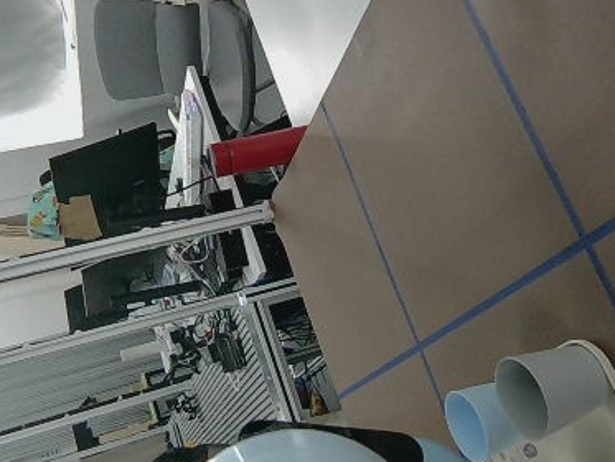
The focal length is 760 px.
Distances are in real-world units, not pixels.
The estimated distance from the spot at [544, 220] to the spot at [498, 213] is 76 mm.
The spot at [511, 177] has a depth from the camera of 780 mm.
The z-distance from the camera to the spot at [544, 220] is 747 mm.
